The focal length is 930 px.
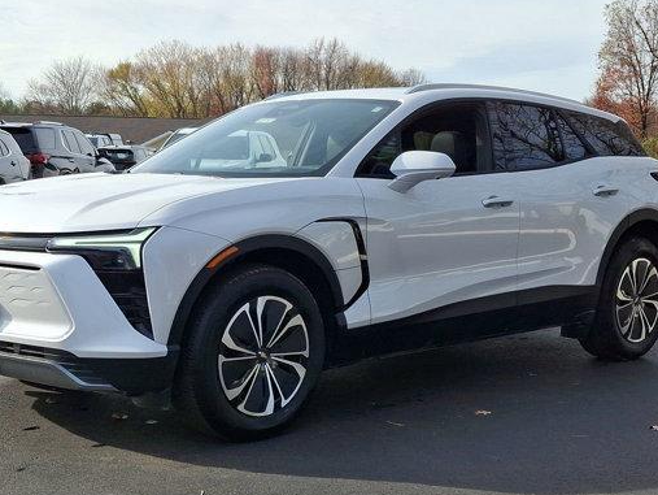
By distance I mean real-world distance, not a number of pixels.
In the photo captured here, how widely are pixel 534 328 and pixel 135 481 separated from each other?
288 cm

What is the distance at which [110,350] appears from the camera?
393 centimetres

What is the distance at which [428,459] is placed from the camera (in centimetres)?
426

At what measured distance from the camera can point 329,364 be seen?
475cm

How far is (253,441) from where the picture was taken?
4412 mm

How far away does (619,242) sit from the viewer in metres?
6.31

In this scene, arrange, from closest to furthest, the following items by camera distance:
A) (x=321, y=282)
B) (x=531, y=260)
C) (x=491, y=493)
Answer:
(x=491, y=493) < (x=321, y=282) < (x=531, y=260)

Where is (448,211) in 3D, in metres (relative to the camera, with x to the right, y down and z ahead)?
(0.65, -0.20, 5.09)

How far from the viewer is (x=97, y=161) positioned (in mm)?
18905

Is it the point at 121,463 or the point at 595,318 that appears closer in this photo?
the point at 121,463

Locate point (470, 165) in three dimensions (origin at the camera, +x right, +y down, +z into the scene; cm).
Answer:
(83, -48, 547)

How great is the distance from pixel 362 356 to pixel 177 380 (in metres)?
1.10

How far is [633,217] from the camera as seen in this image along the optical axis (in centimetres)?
629

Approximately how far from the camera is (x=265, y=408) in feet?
14.5

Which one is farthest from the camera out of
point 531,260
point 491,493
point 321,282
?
point 531,260

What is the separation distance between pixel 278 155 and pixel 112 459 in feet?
6.10

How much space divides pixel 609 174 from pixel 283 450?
3131 millimetres

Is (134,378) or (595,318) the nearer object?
(134,378)

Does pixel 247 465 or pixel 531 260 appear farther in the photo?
pixel 531 260

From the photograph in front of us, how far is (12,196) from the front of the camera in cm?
451

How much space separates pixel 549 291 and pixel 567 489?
2.02 m

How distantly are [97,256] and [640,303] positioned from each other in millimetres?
4045

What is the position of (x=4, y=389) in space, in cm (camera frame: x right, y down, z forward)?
(-184, 80, 524)
